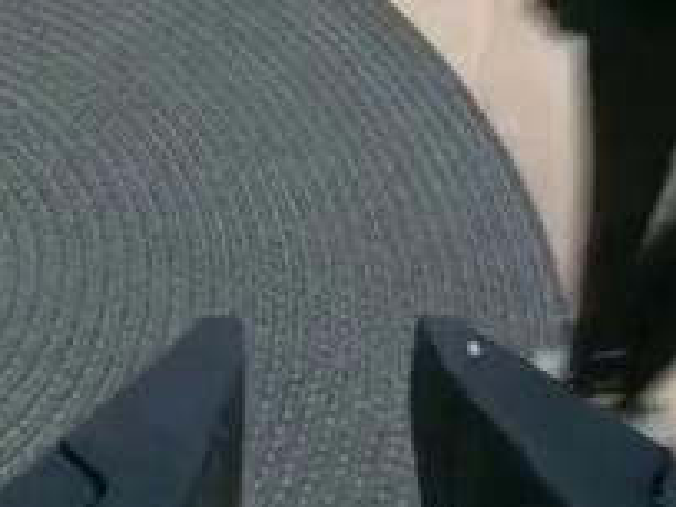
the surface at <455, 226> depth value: 32.3 cm
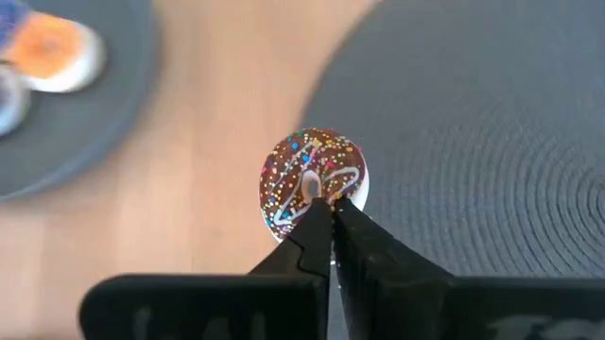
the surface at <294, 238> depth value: 7.6 cm
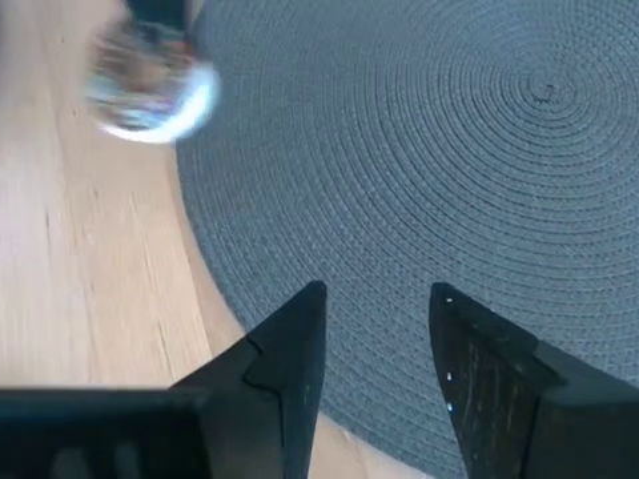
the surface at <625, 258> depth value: 18.2 cm
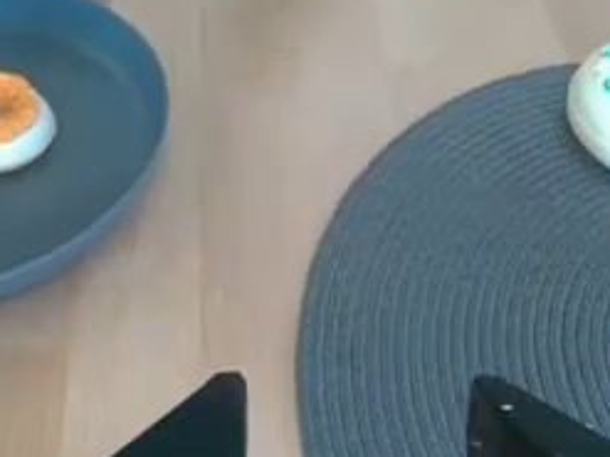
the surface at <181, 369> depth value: 28.7 cm
